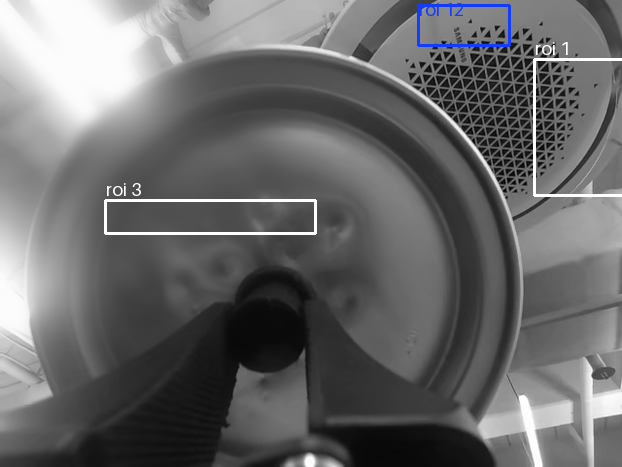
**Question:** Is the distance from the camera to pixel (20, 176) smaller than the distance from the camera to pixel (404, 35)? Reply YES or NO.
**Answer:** NO

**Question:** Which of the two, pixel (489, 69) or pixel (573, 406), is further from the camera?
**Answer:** Pixel (573, 406)

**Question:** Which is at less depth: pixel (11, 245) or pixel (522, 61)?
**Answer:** Pixel (522, 61)

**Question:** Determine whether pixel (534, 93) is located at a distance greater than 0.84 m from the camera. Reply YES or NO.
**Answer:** YES

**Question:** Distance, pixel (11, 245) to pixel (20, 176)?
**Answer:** About 0.55 m

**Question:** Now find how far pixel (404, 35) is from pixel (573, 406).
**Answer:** About 3.37 m

